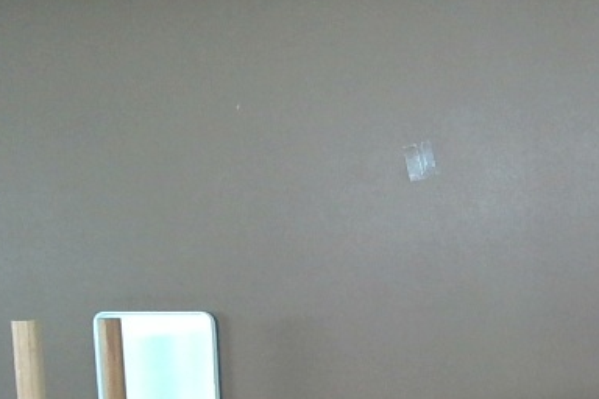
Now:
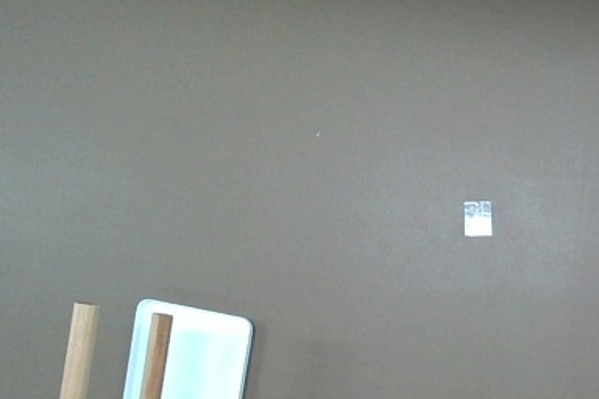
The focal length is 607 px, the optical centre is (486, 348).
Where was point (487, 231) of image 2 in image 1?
[432, 172]
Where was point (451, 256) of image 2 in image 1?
[401, 205]
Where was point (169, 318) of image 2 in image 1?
[116, 321]
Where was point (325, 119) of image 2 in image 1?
[242, 89]
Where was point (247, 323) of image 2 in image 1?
[207, 316]
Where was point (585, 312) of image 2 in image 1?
[550, 236]
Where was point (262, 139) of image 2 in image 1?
[182, 123]
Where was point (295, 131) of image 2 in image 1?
[214, 108]
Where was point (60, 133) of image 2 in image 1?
out of view
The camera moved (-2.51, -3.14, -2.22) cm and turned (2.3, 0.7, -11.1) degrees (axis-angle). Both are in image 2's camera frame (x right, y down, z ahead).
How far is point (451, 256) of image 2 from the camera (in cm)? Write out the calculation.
In image 1: (401, 205)
Lens distortion: small
With the camera's turn undone = (401, 205) rotated by (-2.3, -0.7, 11.1) degrees = (421, 216)
Disparity in y = 216 - 256 = -40 px
Pixels from centre = 216 - 348 = -132 px
Depth = (focal length * move down - pixels from centre * move ahead) / disparity = (607 * (-3.14) - (-132) * (-2.22)) / (-40) = (-1905.98 - 293.04) / (-40) = -2199.02 / (-40) = 55.0 cm
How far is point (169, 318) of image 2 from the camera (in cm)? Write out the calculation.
In image 1: (116, 321)
Lens distortion: small
With the camera's turn undone = (116, 321) rotated by (-2.3, -0.7, 11.1) degrees = (117, 273)
Disparity in x = 117 - 169 = -52 px
Pixels from centre = 117 - 486 = -369 px
Depth = (focal length * move right - pixels from centre * move ahead) / disparity = (607 * (-2.51) - (-369) * (-2.22)) / (-52) = (-1523.57 - 819.18) / (-52) = -2342.75 / (-52) = 45.1 cm
